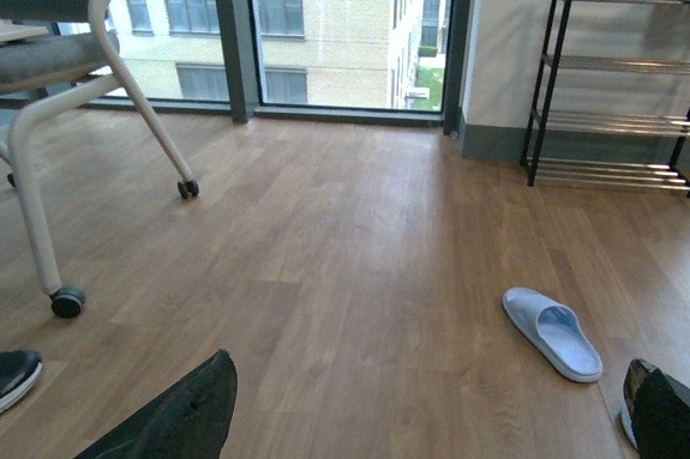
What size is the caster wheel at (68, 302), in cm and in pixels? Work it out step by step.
True size ≈ 6.0 cm
Endpoints: (68, 287), (68, 318)
Apparent size = 318 − 287 = 31 px
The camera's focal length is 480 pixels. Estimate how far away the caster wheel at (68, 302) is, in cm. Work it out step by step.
Distance = focal length × true size ÷ apparent size = 480 × 6.0 ÷ 31 = 92.9 cm
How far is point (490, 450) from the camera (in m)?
0.67
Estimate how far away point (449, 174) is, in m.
1.57
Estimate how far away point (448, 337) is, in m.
0.87
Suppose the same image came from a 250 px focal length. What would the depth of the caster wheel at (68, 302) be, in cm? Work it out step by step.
Distance = focal length × true size ÷ apparent size = 250 × 6.0 ÷ 31 = 48.4 cm
